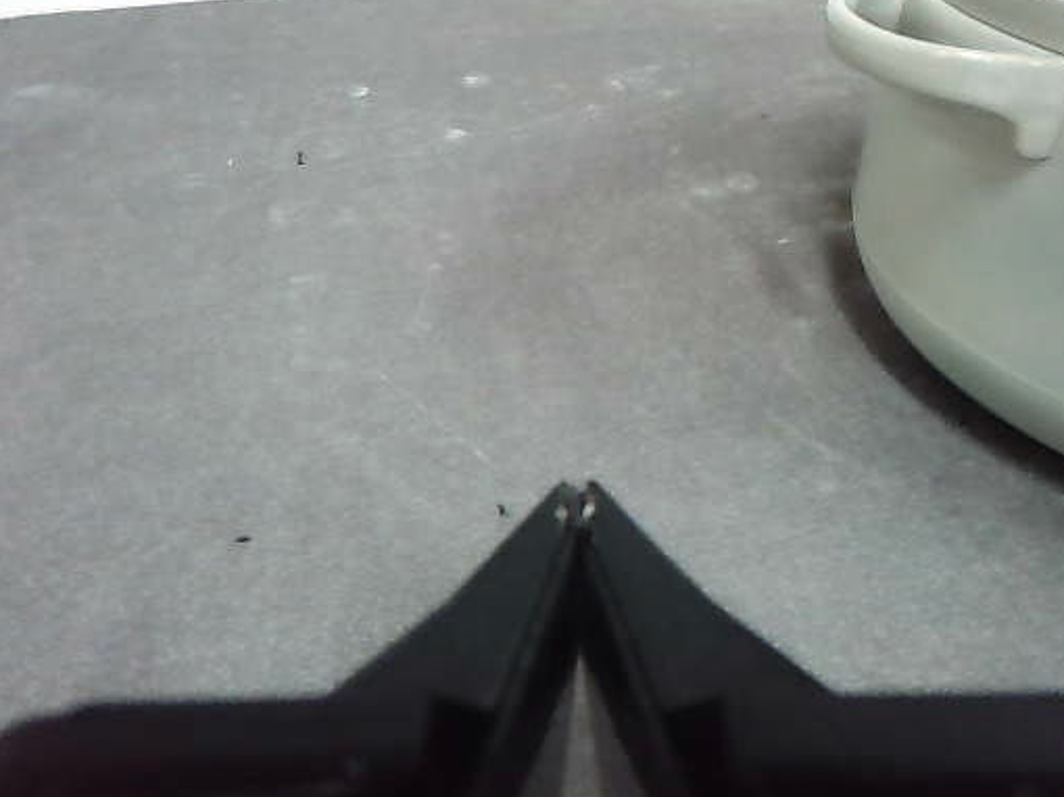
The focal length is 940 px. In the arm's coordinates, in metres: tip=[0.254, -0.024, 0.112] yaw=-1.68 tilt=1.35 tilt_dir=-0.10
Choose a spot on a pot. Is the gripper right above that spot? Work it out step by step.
Pot: pixel (1062, 280)
Going straight down, the gripper lands: below the image
Offset right in the image ≈ 0.119 m
Offset up in the image ≈ 0.108 m
Image right, in the arm's axes = (cos(yaw), sin(yaw)) = (cos(-1.68), sin(-1.68)) = (-0.109, -0.994)
Image up, in the arm's axes = (-sin(yaw), cos(yaw)) = (0.994, -0.109)
Move = offset right · image right + offset up · image up = 0.119 · (-0.109, -0.994) + 0.108 · (0.994, -0.109) = (0.094, -0.130) m
Target = tip + move = (0.254, -0.024) + (0.094, -0.130) = (0.348, -0.154) m
Length of the move = √(0.094² + (-0.130)²) = 0.160 m
Lined up (within 0.02 m)? 0.160 ≥ 0.02, so no
